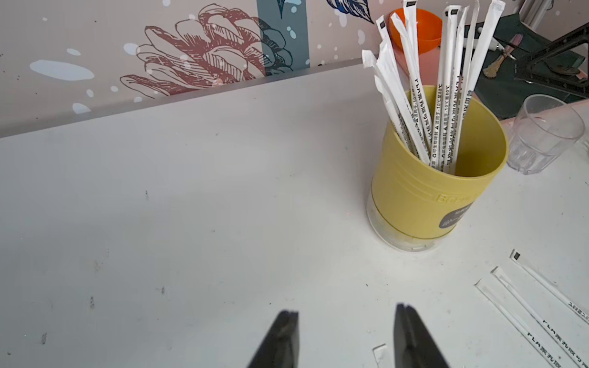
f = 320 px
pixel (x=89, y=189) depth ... 44.0 cm
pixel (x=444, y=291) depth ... 35.9 cm
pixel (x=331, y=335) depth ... 34.3 cm
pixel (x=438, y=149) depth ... 32.4 cm
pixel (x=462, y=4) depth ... 63.2 cm
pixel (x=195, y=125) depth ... 49.8 cm
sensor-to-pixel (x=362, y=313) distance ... 35.2 cm
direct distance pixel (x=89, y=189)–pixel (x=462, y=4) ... 75.3 cm
